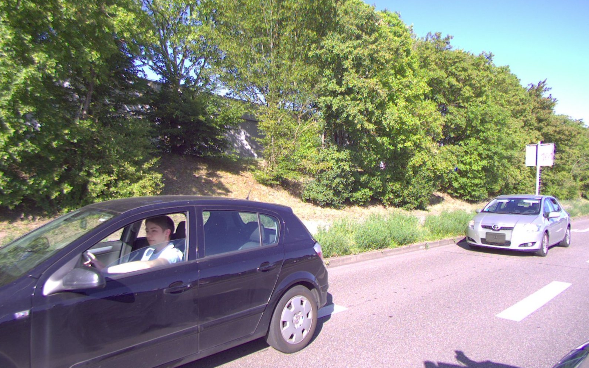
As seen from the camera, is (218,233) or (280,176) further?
(280,176)

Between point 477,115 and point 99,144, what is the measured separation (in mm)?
22498

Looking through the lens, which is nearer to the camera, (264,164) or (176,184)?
(176,184)

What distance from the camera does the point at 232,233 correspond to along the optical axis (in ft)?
13.6

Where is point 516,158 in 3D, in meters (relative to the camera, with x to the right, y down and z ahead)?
(16.55, -1.85, 28.72)

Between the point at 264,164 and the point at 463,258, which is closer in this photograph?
the point at 463,258

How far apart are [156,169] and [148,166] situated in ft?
2.74

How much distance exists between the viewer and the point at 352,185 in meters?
16.2

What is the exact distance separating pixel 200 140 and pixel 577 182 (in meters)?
50.5

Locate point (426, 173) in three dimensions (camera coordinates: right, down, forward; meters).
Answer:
(6.68, -0.51, 19.31)

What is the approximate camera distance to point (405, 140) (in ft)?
51.5

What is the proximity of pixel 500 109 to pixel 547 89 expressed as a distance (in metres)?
18.2

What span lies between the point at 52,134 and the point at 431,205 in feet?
62.3

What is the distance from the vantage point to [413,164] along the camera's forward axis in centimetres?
2069

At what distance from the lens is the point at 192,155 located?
52.6 ft

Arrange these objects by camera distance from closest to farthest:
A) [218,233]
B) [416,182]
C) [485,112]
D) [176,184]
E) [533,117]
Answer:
[218,233], [176,184], [416,182], [485,112], [533,117]

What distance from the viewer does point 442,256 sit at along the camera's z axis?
29.4 ft

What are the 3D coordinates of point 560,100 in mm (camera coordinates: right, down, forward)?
(25181, -7603, 36950)

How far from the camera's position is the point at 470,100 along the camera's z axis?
25832mm

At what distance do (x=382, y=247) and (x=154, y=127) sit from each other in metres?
8.87

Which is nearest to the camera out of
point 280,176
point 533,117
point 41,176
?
point 41,176

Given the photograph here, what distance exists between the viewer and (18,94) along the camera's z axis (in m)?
7.69

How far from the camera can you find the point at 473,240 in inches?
397
